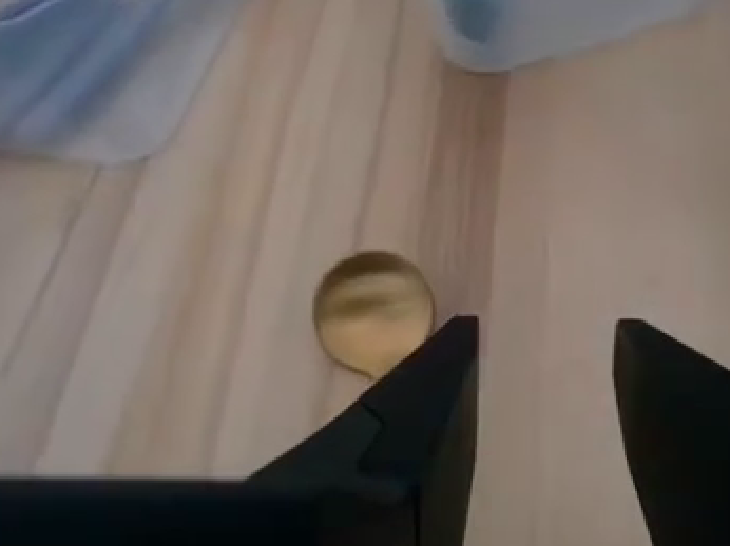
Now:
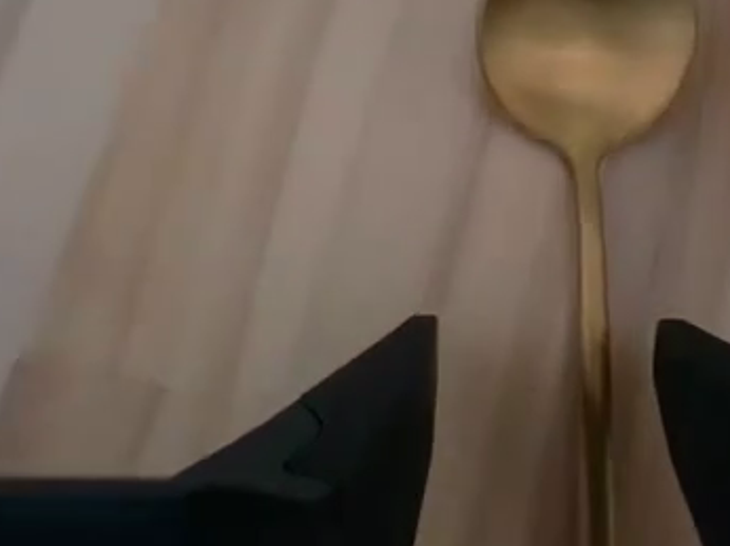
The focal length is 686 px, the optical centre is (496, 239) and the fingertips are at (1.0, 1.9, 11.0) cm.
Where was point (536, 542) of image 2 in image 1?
out of view
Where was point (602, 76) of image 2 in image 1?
[385, 335]
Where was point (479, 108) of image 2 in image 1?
[325, 357]
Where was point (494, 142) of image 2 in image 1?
[334, 374]
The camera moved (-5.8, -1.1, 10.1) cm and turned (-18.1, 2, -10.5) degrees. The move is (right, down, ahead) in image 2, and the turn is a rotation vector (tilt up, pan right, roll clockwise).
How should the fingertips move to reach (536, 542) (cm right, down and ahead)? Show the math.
In image 1: out of view, so can't triangulate
Estimated depth: about 11.2 cm
Right of the camera = (x - centre x) * depth / focal length = (536 - 496) * 11.2 / 686 = 0.7 cm
Down from the camera = (y - centre y) * depth / focal length = (542 - 239) * 11.2 / 686 = 4.9 cm
From the fingertips = (right, down, depth) - fingertips = (0.7, 4.9, 11.2) - (1.0, 1.9, 11.0) = (-0.3, 3.0, 0.2) cm
Between the fingers? no
